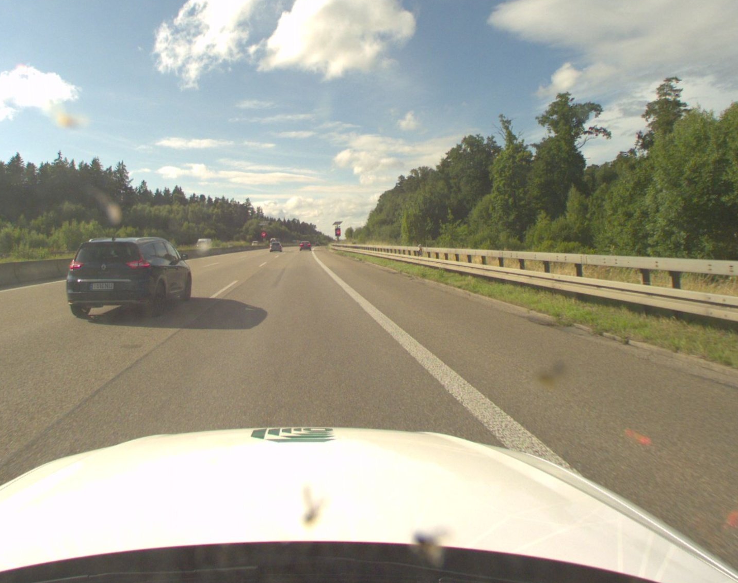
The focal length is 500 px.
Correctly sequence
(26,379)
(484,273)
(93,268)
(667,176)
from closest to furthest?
(26,379) → (93,268) → (484,273) → (667,176)

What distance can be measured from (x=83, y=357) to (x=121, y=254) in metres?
2.40

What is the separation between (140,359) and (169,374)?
0.85m

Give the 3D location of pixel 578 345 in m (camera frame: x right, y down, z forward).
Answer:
(2.85, 0.71, 7.82)

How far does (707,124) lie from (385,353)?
31.5 m

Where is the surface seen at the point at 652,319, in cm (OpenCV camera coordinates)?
(442, 38, 909)

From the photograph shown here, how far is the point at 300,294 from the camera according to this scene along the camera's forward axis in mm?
14369

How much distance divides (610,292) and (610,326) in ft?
3.43

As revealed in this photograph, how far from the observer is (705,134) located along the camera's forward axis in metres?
28.4

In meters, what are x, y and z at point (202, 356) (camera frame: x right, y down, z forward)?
(-2.27, 0.86, 6.54)

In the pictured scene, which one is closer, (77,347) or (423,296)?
(77,347)

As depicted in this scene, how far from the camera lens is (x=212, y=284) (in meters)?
17.7

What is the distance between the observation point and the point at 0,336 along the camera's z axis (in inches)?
292

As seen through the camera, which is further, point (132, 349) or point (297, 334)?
point (297, 334)

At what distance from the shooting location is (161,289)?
979cm

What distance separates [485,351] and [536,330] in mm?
2234

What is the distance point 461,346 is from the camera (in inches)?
298

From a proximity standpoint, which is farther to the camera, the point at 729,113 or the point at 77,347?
the point at 729,113

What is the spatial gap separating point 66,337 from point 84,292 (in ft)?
2.51

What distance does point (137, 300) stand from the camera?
8.02 metres

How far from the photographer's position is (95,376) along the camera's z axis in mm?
5419

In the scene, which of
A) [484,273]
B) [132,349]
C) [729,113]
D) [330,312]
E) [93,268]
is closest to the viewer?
[132,349]

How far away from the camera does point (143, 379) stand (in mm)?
5352
